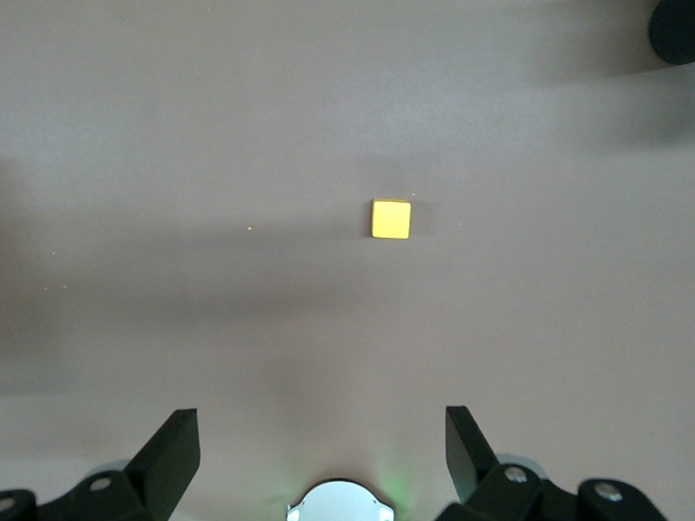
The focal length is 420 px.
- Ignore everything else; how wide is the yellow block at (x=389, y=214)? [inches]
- 2.0 inches
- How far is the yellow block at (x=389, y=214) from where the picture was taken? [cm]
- The camera is 57.7 centimetres from the yellow block at (x=389, y=214).
